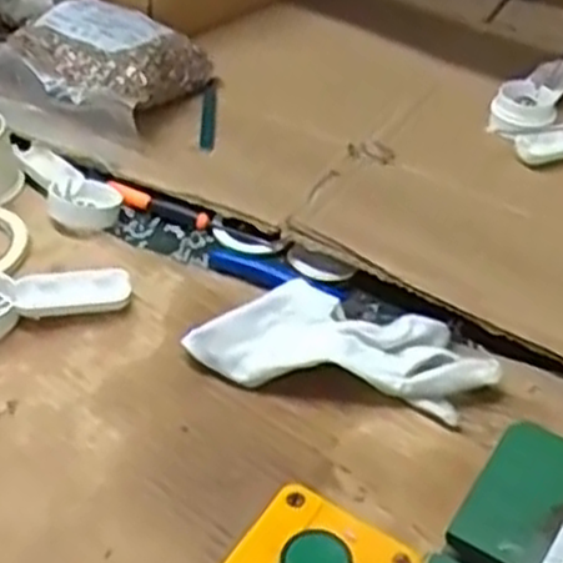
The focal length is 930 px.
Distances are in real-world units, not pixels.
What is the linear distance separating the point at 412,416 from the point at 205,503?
0.397ft

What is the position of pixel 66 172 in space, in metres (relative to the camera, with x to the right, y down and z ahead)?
(-0.150, -0.076, 0.648)

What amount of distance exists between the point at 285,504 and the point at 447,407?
0.473 feet

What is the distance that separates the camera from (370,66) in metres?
0.77

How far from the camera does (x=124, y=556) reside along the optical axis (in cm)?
44.9

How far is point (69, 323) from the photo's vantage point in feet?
1.80

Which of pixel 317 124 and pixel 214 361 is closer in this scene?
pixel 214 361

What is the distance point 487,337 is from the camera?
55.1 centimetres

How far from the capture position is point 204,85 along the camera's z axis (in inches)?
28.56

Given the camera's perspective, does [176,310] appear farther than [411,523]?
Yes

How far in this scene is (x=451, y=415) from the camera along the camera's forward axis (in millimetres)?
510

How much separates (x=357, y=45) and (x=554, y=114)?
0.19 metres

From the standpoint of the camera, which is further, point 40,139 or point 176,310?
point 40,139

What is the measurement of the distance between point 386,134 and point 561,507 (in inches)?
14.10

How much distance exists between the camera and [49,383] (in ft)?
1.69

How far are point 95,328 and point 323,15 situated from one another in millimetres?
424

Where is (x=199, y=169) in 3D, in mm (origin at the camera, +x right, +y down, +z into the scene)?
(-58, -79, 653)

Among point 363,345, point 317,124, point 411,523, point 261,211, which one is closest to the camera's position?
point 411,523

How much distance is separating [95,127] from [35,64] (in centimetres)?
7.2

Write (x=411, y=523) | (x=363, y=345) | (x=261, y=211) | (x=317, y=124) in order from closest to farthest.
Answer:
(x=411, y=523) < (x=363, y=345) < (x=261, y=211) < (x=317, y=124)

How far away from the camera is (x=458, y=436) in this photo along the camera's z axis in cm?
50.3

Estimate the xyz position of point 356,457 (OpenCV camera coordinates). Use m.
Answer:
(0.038, 0.090, 0.485)

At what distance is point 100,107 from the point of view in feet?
2.14
